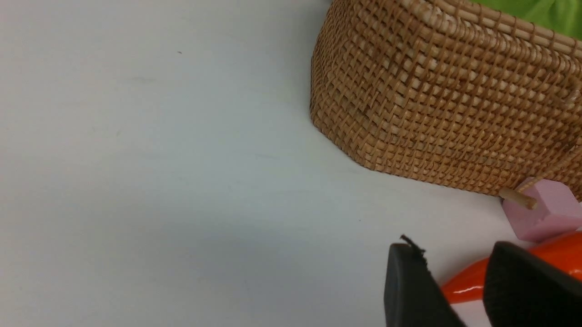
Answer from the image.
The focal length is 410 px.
the spot at (135, 309) z-depth - 194 millimetres
spatial distance the spot at (340, 248) to the spot at (127, 179) - 134 millimetres
depth offset the spot at (494, 83) relative to the spot at (89, 313) - 70 millimetres
farther item, the spot at (127, 179) vs the spot at (326, 169) - The spot at (326, 169)
the spot at (340, 248) distance from lens - 254 millimetres
camera depth of the spot at (11, 16) - 314 millimetres
